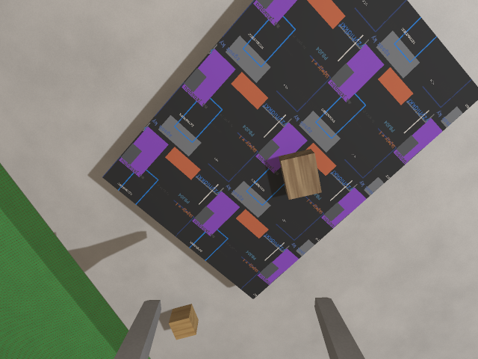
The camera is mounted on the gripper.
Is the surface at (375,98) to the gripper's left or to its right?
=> Right
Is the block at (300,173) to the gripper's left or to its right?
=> Right
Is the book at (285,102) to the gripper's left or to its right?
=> Right
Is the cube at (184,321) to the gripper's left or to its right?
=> Left
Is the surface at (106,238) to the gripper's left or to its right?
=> Left
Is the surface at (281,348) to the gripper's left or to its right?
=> Right
